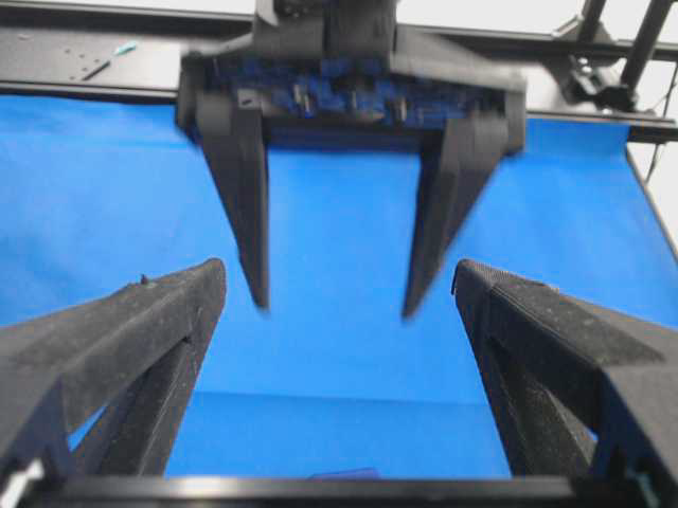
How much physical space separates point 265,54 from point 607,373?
157 millimetres

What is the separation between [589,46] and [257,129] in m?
0.693

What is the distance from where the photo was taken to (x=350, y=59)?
213 mm

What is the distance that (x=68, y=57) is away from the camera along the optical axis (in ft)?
2.370

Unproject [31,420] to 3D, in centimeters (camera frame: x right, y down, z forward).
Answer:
(-3.9, 2.3, 8.8)

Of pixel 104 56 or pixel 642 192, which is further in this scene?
pixel 104 56

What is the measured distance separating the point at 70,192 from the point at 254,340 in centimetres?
22.2

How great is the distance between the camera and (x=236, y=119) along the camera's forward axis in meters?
0.219

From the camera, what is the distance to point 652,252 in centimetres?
56.7

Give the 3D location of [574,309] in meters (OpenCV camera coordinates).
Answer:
(0.043, 0.010, 0.117)

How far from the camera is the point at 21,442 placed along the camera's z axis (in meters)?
0.087

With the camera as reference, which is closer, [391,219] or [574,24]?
[391,219]

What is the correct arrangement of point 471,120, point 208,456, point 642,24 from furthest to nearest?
point 642,24, point 208,456, point 471,120

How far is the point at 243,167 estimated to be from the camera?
0.221 meters

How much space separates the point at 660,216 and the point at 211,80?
0.503 metres

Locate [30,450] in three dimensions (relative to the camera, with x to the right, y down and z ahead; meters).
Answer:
(-0.039, 0.027, 0.089)

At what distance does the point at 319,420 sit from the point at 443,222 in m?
0.246

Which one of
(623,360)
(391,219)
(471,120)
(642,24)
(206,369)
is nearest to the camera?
(623,360)

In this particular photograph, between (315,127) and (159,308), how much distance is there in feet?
0.399

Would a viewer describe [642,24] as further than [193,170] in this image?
Yes

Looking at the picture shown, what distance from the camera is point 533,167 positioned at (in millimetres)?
638

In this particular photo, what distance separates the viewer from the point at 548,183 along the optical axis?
62.2cm

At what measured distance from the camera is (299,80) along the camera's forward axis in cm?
22.0
